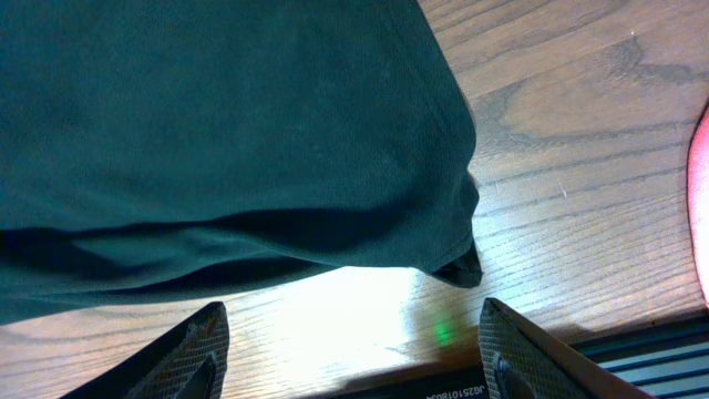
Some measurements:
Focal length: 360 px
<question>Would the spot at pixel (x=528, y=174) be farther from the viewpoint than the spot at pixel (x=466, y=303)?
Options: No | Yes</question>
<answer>No</answer>
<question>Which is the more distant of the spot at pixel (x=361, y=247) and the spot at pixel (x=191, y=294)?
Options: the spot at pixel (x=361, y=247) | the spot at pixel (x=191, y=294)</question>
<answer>the spot at pixel (x=191, y=294)</answer>
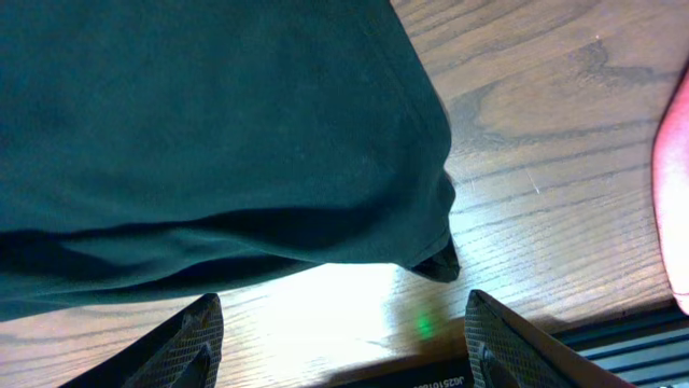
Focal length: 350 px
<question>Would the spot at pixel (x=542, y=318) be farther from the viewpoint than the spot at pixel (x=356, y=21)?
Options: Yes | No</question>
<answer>Yes</answer>
